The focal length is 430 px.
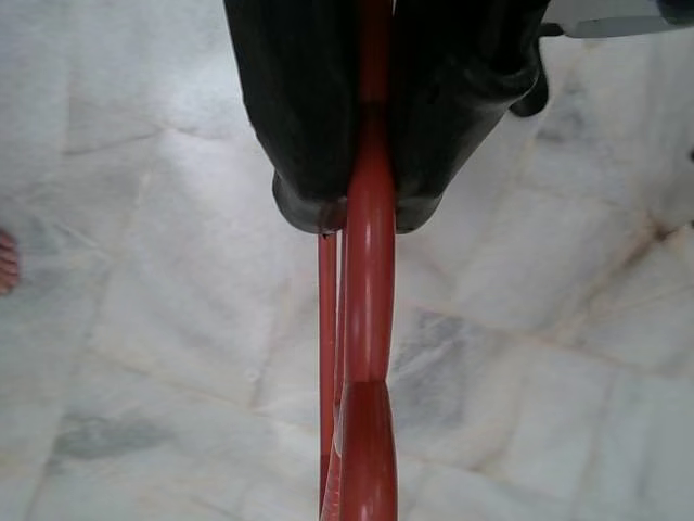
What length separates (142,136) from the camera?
0.622 metres

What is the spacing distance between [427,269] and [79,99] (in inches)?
22.18

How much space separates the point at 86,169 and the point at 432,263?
530 mm

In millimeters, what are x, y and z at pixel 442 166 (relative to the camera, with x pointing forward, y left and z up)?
(68, -15, 16)

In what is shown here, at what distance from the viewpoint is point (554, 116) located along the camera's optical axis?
632 mm

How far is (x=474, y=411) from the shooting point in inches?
27.27

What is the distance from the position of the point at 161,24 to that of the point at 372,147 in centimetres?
67.7

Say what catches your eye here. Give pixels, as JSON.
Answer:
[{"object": "red hanger", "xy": [369, 359]}]

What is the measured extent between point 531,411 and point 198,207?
61.5 centimetres

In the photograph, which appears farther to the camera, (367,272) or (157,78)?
(157,78)

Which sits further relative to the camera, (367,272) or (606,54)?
(606,54)

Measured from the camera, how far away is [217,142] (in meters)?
0.625

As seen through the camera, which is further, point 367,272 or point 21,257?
point 21,257

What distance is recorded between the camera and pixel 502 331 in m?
0.674

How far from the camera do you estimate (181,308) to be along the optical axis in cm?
66.0

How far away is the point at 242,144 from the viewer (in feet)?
2.057

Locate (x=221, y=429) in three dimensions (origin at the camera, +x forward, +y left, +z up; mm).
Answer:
(689, 200, -261)

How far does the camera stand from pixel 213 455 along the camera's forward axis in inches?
27.40
